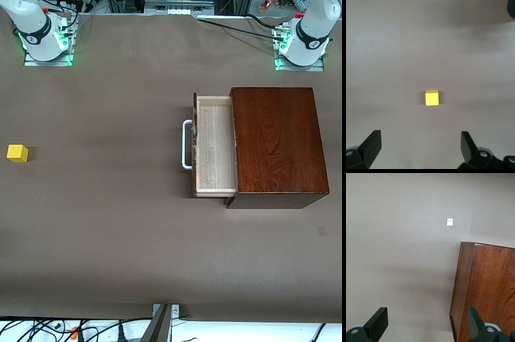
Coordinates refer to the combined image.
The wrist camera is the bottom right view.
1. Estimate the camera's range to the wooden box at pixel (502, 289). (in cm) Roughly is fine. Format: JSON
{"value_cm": 39}
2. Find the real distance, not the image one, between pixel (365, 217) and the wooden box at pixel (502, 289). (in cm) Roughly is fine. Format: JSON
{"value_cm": 58}
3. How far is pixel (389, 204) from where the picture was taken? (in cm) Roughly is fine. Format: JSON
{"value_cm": 57}
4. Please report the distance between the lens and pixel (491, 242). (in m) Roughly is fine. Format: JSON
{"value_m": 0.58}
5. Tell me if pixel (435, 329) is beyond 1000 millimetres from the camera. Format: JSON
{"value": false}
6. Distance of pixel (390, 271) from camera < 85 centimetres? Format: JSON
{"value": true}
